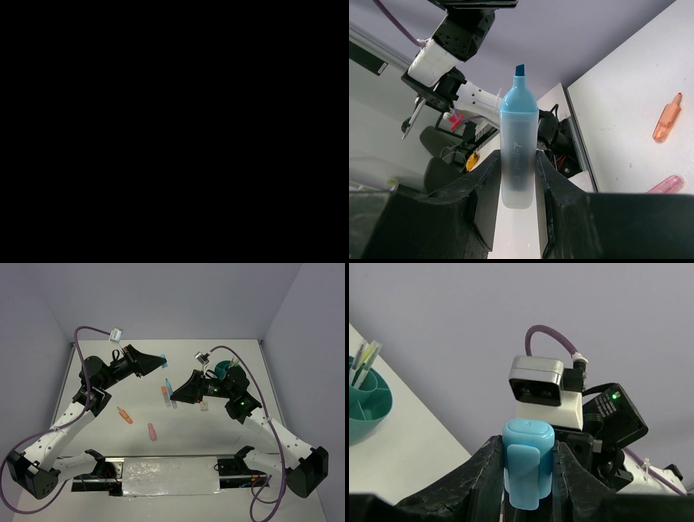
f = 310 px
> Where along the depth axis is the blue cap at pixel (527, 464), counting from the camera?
13.3 centimeters
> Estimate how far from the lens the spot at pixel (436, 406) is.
85.7 centimeters
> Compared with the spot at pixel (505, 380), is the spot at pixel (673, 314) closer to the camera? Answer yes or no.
Yes
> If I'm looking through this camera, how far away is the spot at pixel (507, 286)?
72.6 centimeters
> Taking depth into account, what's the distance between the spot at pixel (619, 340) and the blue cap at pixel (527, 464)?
61.1 centimeters
